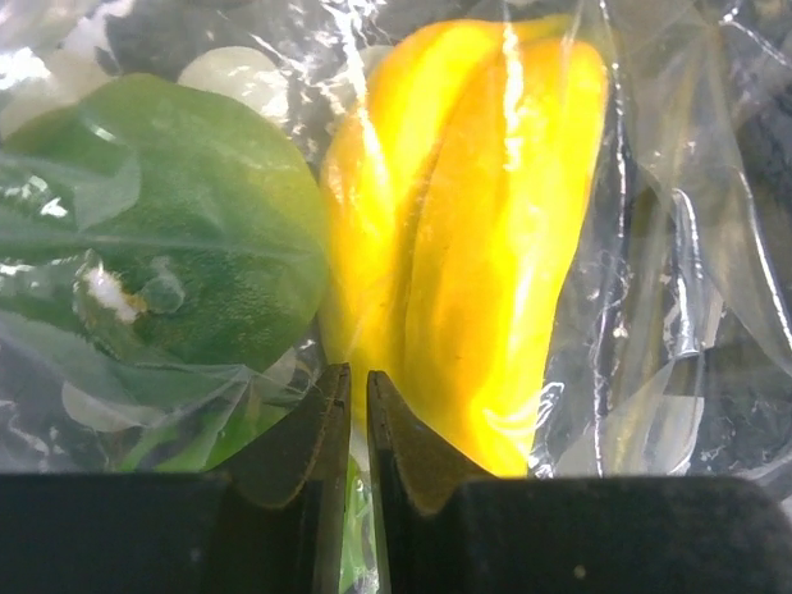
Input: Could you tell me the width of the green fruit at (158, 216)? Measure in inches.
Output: 3.1 inches
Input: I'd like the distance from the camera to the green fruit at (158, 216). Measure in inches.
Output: 4.9 inches
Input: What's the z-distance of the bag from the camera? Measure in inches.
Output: 4.9 inches
